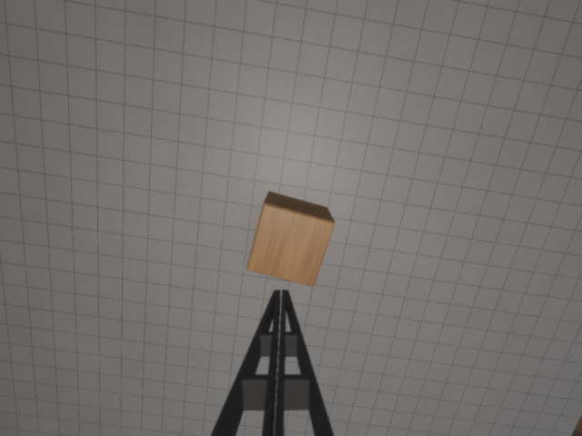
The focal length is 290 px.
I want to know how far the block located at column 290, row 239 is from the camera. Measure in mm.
181 millimetres

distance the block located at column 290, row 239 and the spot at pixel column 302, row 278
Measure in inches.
1.1 inches

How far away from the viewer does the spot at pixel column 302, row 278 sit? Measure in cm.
18.8 centimetres

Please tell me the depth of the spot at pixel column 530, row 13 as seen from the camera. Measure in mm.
190 millimetres

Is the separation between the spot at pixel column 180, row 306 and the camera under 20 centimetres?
No

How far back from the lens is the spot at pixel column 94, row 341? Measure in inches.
10.0 inches

